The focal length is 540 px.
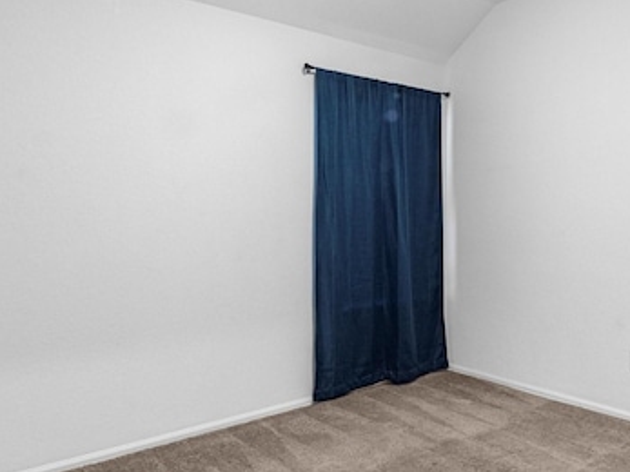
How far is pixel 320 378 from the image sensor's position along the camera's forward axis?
3.41 meters

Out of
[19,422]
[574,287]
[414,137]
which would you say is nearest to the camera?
[19,422]

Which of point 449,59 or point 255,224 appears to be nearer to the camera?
point 255,224

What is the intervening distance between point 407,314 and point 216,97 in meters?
1.88

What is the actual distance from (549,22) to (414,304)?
2.10 m

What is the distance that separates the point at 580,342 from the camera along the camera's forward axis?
315 centimetres

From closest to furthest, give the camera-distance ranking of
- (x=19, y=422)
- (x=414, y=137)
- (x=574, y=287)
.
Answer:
1. (x=19, y=422)
2. (x=574, y=287)
3. (x=414, y=137)

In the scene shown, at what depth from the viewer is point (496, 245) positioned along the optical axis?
3.65 m

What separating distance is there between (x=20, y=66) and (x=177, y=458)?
1955mm

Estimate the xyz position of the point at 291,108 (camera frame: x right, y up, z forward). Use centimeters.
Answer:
(-13, 79, 332)

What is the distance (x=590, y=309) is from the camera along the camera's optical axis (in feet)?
10.1

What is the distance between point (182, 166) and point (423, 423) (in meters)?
1.94

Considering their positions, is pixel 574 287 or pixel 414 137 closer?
pixel 574 287

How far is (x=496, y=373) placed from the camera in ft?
12.1

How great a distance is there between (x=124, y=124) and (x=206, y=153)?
44cm

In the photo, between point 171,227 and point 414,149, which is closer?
point 171,227

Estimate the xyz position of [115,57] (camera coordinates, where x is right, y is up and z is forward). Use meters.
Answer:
(-0.97, 0.89, 2.77)

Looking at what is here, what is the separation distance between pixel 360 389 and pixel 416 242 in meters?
1.09

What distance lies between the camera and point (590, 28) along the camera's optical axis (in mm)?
3019

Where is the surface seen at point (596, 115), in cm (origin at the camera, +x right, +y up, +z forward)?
(168, 72, 302)

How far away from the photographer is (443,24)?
3.64 meters

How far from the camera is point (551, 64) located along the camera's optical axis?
326 centimetres

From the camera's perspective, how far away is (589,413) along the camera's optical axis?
10.0 feet
